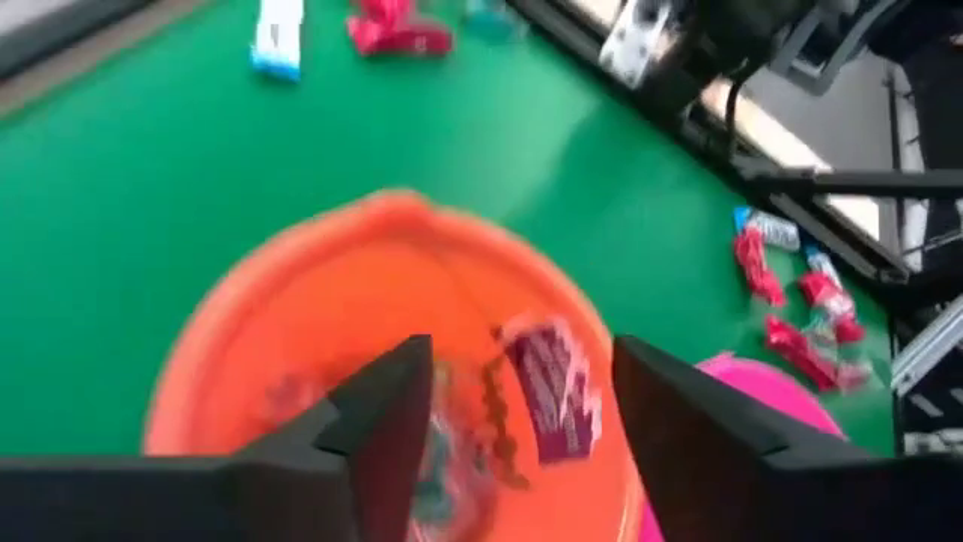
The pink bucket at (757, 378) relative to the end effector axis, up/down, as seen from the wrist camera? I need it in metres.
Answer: Moving 0.088 m down aligns it.
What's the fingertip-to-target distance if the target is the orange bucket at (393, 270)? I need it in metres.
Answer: The fingertips are 0.111 m from the orange bucket at (393, 270).
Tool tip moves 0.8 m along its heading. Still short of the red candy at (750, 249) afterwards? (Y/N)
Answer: N.
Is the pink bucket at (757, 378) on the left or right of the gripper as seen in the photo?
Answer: From what I can see, right.
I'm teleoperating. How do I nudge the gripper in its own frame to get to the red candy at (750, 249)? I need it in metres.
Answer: The hand-frame displacement from the fingertips to the red candy at (750, 249) is 0.249 m right, 0.083 m down and 0.360 m forward.
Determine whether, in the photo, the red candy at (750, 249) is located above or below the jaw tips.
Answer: In the photo, the red candy at (750, 249) is above the jaw tips.
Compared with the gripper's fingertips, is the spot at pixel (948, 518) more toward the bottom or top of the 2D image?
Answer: The spot at pixel (948, 518) is nearer the bottom of the 2D image than the gripper's fingertips.
